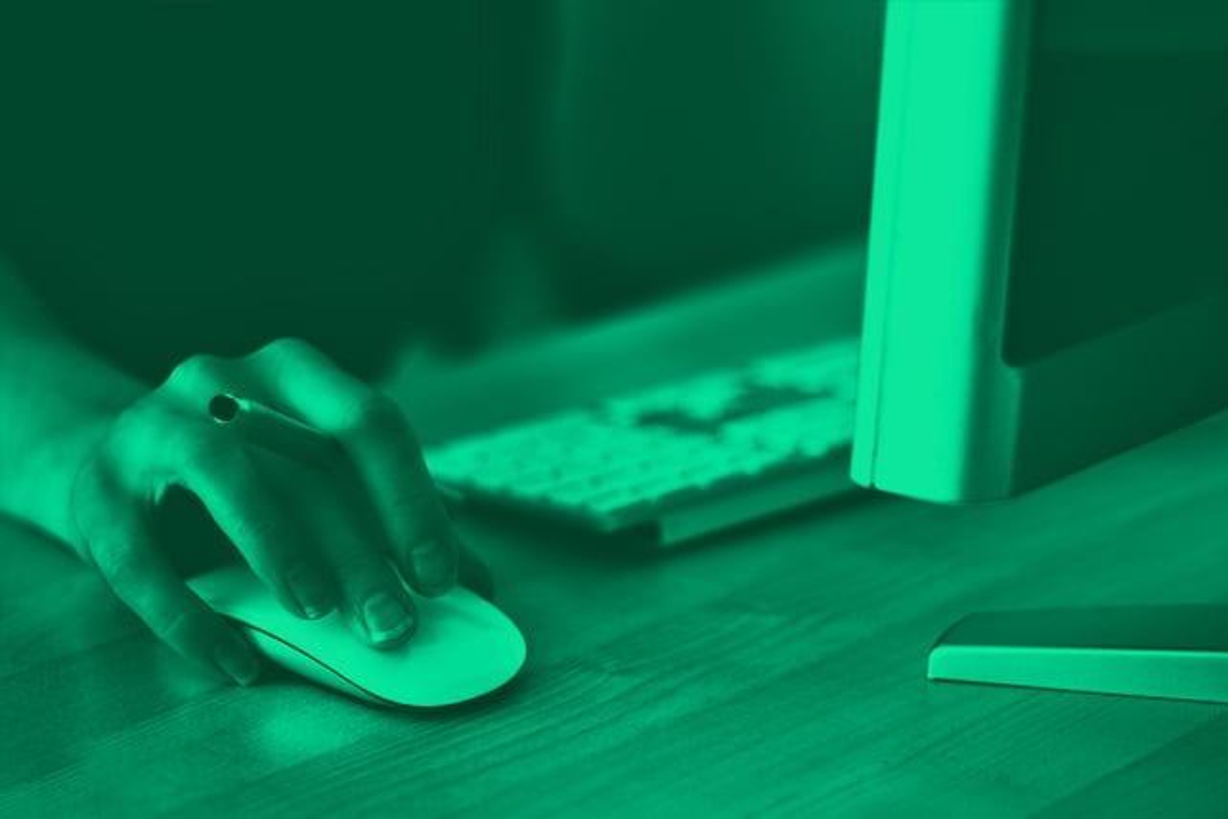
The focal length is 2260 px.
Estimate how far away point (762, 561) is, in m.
0.799
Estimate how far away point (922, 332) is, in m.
0.623
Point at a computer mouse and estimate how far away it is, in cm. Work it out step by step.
Position in the image: (368, 672)
Opposite edges: (188, 584), (517, 668)
Size in pixels = sqrt((517 - 188)^2 + (668 - 584)^2) = 340 px
Real size ≈ 10.4 cm
Distance from the camera = focal length * real size / size in pixels = 2260 * 10.4 / 340 = 69.1 cm
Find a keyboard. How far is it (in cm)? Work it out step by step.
Position in the image: (674, 450)
Opposite edges: (444, 488), (850, 420)
Size in pixels = sqrt((850 - 444)^2 + (488 - 420)^2) = 412 px
Real size ≈ 15.7 cm
Distance from the camera = focal length * real size / size in pixels = 2260 * 15.7 / 412 = 86.1 cm
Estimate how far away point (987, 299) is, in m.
0.614
